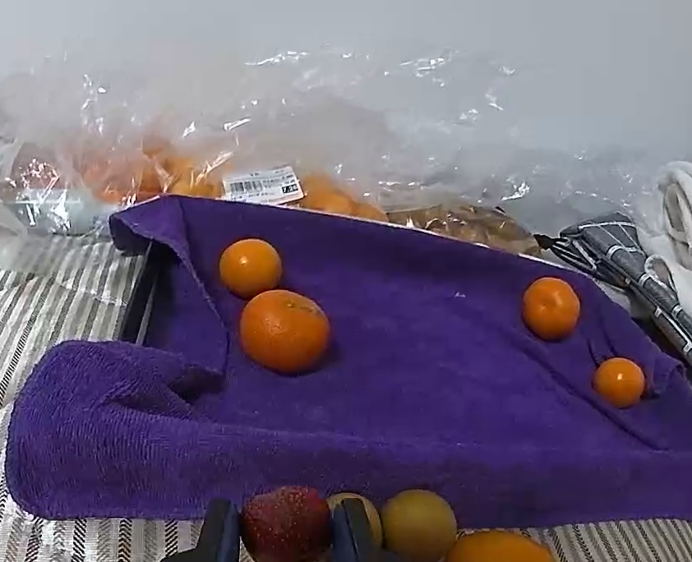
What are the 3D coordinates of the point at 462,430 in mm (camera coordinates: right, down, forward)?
(55, 67, 224)

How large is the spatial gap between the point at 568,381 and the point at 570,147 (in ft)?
1.210

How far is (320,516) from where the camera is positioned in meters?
0.110

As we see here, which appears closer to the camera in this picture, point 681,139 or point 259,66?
point 259,66

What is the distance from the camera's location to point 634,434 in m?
0.258

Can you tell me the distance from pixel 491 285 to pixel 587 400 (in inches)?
4.53

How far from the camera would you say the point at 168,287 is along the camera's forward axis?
245mm

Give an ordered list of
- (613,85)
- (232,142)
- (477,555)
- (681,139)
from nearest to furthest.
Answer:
(477,555), (232,142), (613,85), (681,139)

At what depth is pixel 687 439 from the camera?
249 mm

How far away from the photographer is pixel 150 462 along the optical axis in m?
0.136

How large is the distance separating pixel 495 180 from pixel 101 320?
0.333 m

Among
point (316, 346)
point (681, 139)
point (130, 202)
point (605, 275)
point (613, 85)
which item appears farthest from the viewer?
point (681, 139)

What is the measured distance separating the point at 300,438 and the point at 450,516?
0.059m

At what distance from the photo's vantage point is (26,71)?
31.9 cm

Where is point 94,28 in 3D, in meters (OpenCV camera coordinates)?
(-0.211, -0.241, 0.375)

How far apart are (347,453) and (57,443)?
92 millimetres

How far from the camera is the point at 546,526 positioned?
188mm

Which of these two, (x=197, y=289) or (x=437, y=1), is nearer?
(x=197, y=289)

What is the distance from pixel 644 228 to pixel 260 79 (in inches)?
16.68

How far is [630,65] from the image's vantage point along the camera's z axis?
1.713 ft

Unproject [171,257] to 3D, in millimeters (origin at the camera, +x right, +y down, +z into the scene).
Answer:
(-91, -14, 255)

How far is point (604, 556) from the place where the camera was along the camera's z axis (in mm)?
180

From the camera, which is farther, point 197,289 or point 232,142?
point 232,142
